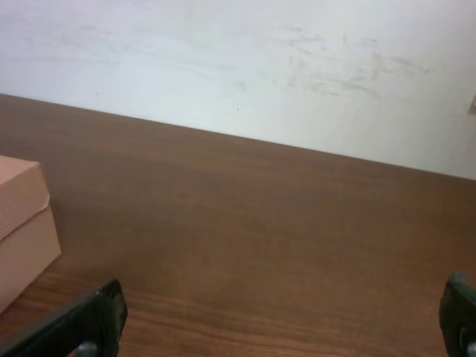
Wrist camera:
distance left right from fingers to the box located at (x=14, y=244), in centimeters? A rough figure will do.

left by 21 cm

would 30 cm of forward travel leave the gripper short of the box
Write 1 for yes and 0 for no.

0

